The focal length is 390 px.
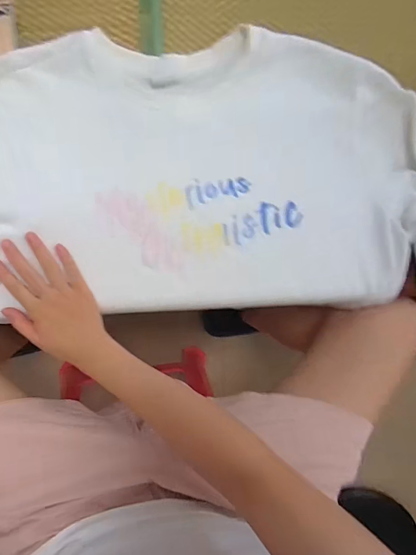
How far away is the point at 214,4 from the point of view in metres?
0.515

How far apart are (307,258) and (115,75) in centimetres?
30.7

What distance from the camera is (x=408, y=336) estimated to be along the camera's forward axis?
1.771 ft

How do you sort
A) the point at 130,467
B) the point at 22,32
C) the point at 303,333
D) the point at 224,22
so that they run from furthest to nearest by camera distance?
the point at 303,333
the point at 224,22
the point at 22,32
the point at 130,467

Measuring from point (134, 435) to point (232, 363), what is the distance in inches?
19.50

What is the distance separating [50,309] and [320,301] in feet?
1.074

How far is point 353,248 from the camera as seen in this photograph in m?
0.506

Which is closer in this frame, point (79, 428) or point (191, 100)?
point (79, 428)

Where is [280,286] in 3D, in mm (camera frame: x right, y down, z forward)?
(82, 18, 505)

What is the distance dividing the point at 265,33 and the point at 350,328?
0.378 meters

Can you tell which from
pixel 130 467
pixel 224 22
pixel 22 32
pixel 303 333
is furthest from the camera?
pixel 303 333

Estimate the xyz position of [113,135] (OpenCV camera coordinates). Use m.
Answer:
(-0.116, -0.160, 0.475)

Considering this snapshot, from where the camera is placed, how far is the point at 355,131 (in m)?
0.524

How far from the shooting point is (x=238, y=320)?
0.908 meters

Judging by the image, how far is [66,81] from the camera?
17.85 inches

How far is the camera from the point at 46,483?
1.293 ft

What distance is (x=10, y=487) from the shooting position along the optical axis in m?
0.378

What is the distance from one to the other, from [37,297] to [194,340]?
56.8 centimetres

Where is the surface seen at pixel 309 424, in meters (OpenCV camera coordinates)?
(0.119, 0.184, 0.484)

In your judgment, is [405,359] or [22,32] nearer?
[22,32]

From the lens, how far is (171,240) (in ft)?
1.530

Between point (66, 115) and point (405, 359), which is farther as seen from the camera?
point (405, 359)

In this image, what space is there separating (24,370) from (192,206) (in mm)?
597
